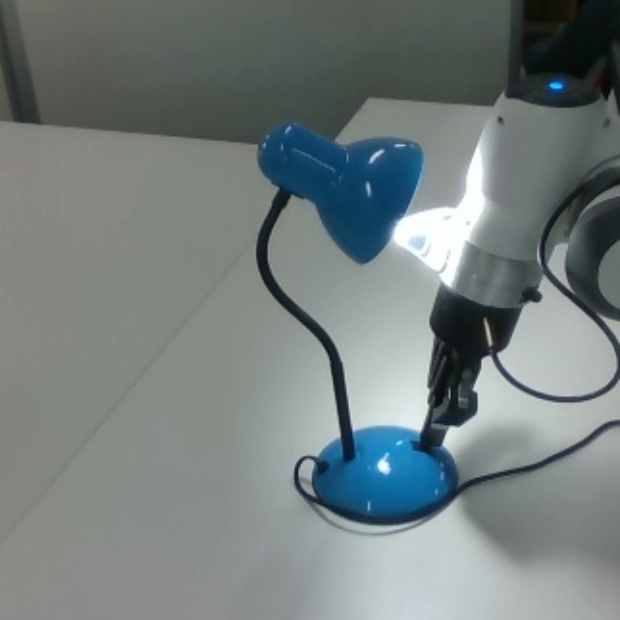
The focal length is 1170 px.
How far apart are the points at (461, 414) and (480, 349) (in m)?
0.061
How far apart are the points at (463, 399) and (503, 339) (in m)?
0.062
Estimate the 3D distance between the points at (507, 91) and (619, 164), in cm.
10.3
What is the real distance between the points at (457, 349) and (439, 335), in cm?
1.9
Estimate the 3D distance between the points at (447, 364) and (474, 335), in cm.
5.0
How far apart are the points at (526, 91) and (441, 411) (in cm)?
28.7
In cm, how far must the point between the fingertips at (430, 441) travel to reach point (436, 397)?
6.7
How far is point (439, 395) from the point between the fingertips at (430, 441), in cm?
7.0
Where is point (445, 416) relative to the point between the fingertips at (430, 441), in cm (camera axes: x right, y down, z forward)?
0.5, -2.4, -8.1
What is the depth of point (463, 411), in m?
1.019
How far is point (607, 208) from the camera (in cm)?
85.6
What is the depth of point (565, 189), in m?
0.914
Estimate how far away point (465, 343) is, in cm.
100.5
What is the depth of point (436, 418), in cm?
105.7
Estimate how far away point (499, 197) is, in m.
0.917
